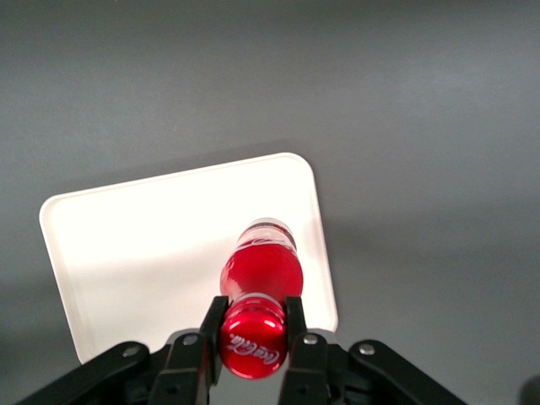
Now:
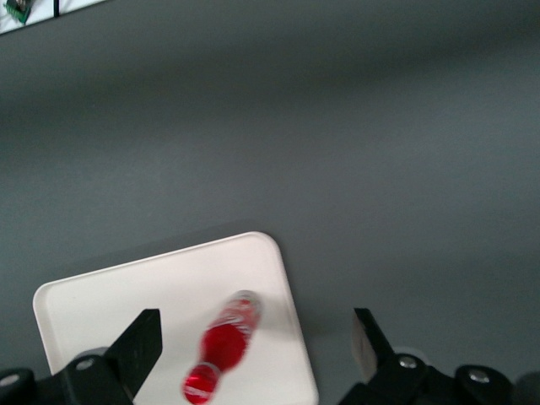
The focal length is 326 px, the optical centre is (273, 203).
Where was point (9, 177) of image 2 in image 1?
[13, 74]
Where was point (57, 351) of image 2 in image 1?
[65, 269]
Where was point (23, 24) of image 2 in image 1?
out of view
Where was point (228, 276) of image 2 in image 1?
[257, 197]
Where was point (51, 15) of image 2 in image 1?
out of view
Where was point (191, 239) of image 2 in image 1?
[220, 156]
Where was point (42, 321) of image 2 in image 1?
[50, 236]
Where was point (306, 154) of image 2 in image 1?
[349, 76]
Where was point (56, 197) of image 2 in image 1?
[69, 100]
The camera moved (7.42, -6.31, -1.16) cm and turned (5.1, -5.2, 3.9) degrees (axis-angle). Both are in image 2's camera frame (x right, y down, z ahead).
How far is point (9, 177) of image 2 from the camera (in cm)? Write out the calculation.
Same point in image 1: (13, 74)
Lens distortion: small
Corrected for the turn = (13, 74) rotated by (-5.1, 5.2, -3.9) degrees = (58, 129)
Parallax in x = 58 − 9 = 49 px
Pixels from centre = 58 − 273 = -215 px
Depth = (focal length × move right − pixels from centre × move ahead) ÷ parallax = (326 × 7.42 − (-215) × (-1.16)) ÷ 49 = (2418.92 − 249.4) ÷ 49 = 2169.52 ÷ 49 = 44.3 cm
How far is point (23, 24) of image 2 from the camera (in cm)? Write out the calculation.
Same point in image 1: out of view, so can't triangulate
Depth ≈ 42.7 cm
